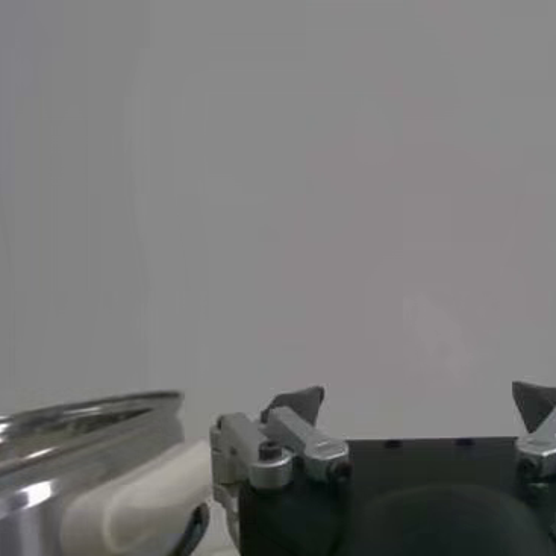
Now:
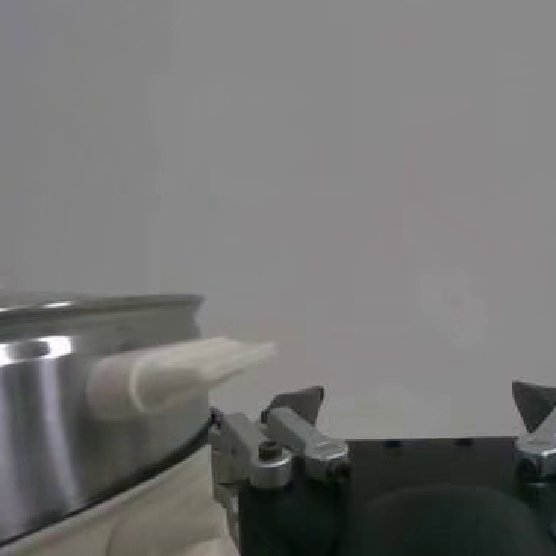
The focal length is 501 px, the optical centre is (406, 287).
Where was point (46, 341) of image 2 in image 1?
[27, 491]
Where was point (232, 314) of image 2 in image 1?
[224, 375]
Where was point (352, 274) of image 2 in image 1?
[341, 329]
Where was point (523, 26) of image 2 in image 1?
[496, 76]
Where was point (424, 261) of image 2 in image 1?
[412, 312]
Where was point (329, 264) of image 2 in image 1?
[318, 320]
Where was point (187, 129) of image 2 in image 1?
[171, 194]
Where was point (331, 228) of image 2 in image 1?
[317, 284]
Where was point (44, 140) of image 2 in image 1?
[32, 212]
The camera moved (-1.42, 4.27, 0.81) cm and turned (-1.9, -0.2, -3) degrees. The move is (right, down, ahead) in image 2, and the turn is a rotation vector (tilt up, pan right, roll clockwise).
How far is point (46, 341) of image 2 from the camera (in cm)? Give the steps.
Same point in image 1: (27, 491)
Lens distortion: small
Without the rotation = (27, 491) rotated by (1.9, 0.2, 3) degrees = (25, 452)
Shift in y = 452 − 341 = 111 px
Pixels from centre = 452 − 287 = 165 px
Depth = (focal length × move down − pixels from centre × move ahead) ÷ shift = (501 × 4.27 − 165 × 0.81) ÷ 111 = (2139.27 − 133.65) ÷ 111 = 2005.62 ÷ 111 = 18.1 cm
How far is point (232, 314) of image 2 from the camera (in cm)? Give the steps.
Same point in image 1: (224, 375)
Lens distortion: small
Without the rotation = (224, 375) rotated by (1.9, 0.2, 3) degrees = (223, 348)
Shift in y = 348 − 314 = 34 px
Pixels from centre = 348 − 287 = 61 px
Depth = (focal length × move down − pixels from centre × move ahead) ÷ shift = (501 × 4.27 − 61 × 0.81) ÷ 34 = (2139.27 − 49.41) ÷ 34 = 2089.86 ÷ 34 = 61.5 cm
